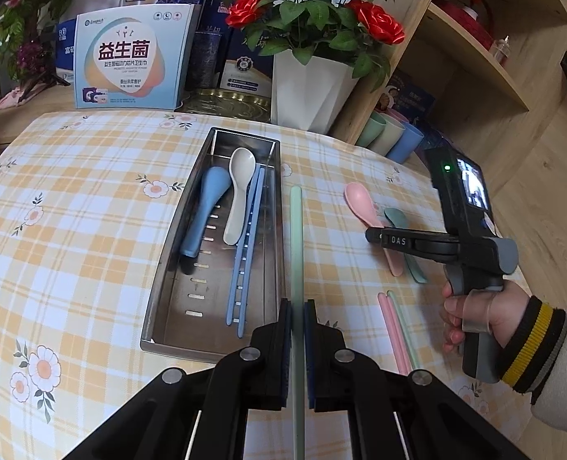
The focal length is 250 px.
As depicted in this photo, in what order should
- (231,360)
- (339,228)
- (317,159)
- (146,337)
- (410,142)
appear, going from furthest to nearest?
(410,142), (317,159), (339,228), (146,337), (231,360)

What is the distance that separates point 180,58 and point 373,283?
51.6cm

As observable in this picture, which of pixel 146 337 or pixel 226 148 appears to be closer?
pixel 146 337

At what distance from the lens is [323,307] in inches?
9.20

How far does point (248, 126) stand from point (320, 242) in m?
0.27

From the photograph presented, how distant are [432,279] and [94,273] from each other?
40.7 centimetres

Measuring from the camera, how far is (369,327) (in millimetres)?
231

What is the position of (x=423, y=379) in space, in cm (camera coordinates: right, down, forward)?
(4.4, 4.7, 6.0)

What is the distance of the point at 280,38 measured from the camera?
1.046 feet

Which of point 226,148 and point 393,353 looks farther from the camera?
point 226,148

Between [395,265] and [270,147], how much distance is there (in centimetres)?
22.9

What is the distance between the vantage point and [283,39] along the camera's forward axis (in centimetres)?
31.9

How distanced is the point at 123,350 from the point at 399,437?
19.3cm

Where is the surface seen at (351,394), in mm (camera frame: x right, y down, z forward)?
(20, 50, 63)

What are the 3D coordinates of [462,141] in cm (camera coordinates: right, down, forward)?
(54.6, -28.2, 60.3)

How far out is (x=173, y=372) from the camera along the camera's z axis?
2.62 inches

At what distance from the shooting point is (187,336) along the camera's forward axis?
0.584ft

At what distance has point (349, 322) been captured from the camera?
229mm

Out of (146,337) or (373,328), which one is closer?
(146,337)

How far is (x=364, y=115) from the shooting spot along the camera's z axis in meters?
0.42

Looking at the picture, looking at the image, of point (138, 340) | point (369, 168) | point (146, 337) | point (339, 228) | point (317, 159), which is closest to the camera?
point (146, 337)

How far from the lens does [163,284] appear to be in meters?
0.16

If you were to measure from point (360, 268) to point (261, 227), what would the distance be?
0.12m
